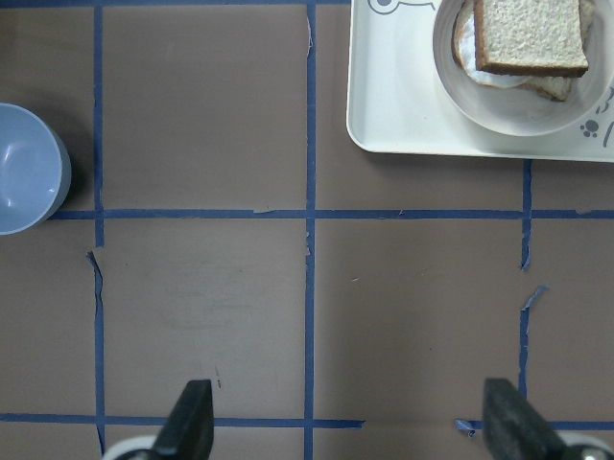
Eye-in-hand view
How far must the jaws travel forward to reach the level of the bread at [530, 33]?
About 28.0 centimetres, forward only.
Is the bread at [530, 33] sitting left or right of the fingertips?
The bread at [530, 33]? right.
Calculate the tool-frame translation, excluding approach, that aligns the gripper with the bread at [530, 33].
Shift 19.1 centimetres right and 21.3 centimetres up.
